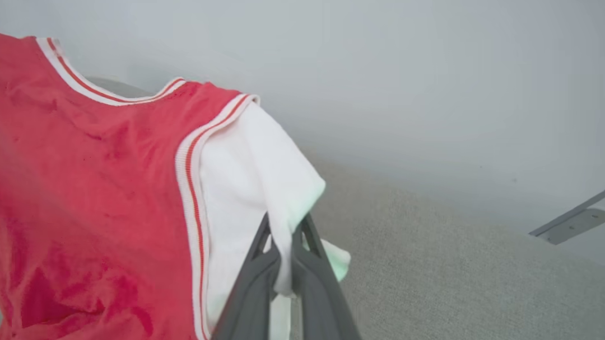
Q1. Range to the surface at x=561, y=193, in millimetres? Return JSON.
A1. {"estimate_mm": 453}

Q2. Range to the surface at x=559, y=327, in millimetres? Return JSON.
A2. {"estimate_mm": 295}

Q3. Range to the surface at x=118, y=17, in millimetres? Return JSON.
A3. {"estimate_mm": 577}

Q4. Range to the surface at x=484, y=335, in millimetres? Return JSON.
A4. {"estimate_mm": 285}

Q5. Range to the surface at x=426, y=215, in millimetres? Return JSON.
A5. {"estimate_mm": 373}

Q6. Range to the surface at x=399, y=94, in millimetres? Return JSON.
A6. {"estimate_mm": 447}

